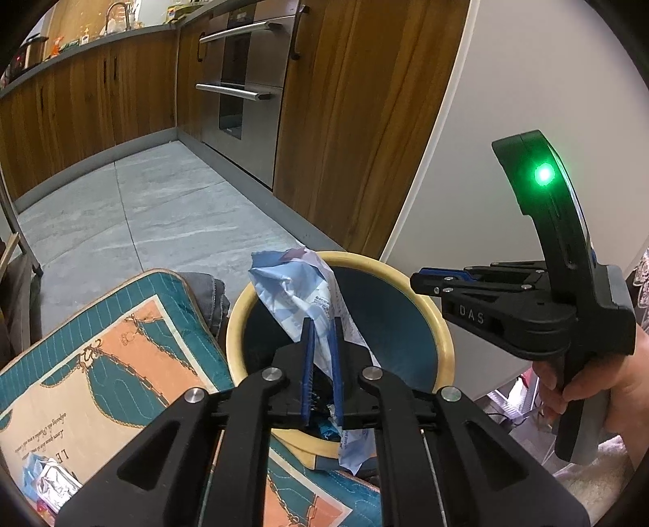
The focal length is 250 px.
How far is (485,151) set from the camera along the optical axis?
0.211 meters

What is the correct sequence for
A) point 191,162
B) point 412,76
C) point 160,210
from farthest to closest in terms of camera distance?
point 191,162, point 160,210, point 412,76

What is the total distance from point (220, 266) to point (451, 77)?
65.0 centimetres

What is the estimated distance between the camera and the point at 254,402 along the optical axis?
0.062 metres

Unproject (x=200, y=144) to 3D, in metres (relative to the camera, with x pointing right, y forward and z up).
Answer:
(-0.593, 1.005, 0.591)

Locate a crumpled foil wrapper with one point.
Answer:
(52, 482)

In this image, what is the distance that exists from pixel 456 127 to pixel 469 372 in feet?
1.237

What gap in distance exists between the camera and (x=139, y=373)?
0.203m

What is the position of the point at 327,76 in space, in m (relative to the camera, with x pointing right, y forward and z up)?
(0.011, 0.411, 0.397)

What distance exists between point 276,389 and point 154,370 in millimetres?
232

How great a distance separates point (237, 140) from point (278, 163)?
244 mm

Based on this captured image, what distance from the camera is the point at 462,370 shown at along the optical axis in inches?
14.05

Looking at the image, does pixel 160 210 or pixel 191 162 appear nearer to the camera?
pixel 160 210

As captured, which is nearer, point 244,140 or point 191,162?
point 244,140

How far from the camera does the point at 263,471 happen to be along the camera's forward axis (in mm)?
42

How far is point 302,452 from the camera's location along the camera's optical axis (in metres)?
0.169

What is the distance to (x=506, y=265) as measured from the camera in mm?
162

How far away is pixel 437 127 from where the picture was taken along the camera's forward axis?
0.239 m

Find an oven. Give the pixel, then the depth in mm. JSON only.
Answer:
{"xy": [243, 73], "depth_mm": 573}
